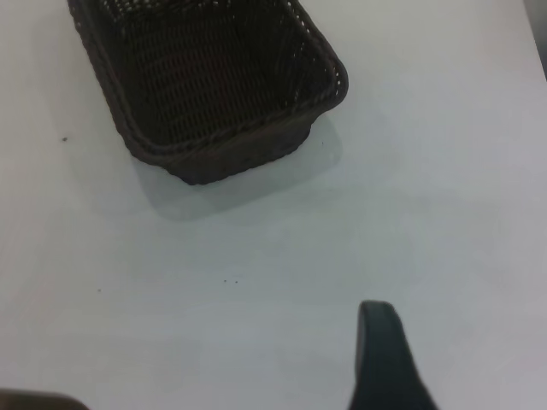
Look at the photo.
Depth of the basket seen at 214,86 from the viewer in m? About 0.557 metres
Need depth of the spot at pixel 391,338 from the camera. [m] About 0.105 metres
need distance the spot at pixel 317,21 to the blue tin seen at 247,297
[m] Not in frame
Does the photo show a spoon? No
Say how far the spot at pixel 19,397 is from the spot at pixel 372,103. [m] About 0.430 metres
